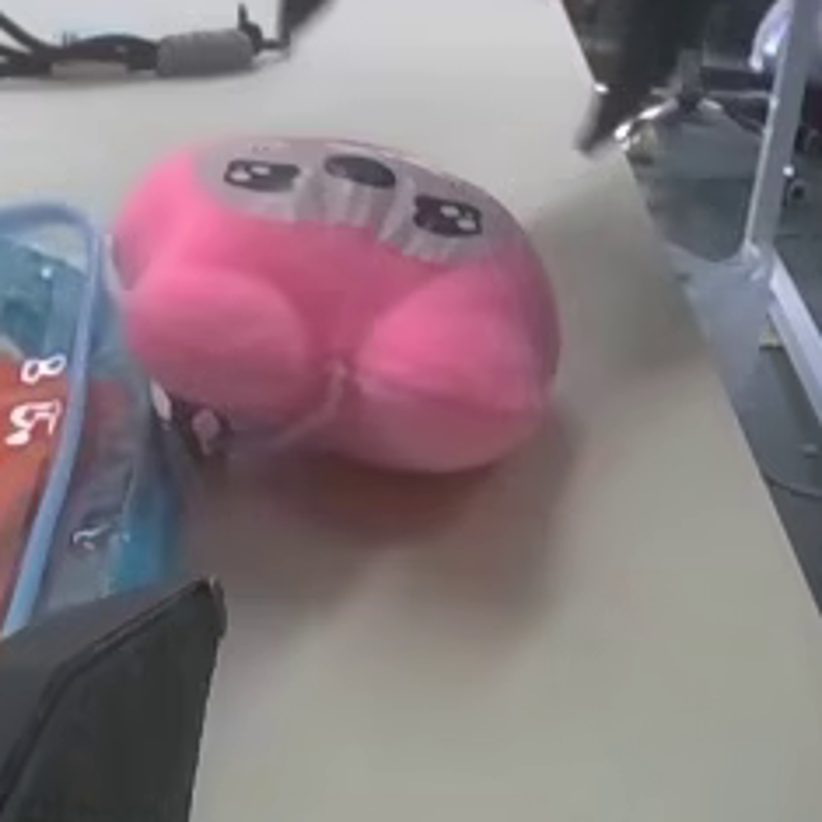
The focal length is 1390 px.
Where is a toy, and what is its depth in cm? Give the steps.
Position in the image: (337, 295)
Endpoints: (118, 251), (556, 344)
Apparent size = sqrt((556 - 118)^2 + (344 - 251)^2) = 448 px
Actual size ≈ 8.6 cm
Distance = focal length * actual size / apparent size = 1390 * 8.6 / 448 = 26.7 cm
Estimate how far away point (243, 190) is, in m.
0.259
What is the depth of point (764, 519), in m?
0.305
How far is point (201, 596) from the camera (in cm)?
9.6
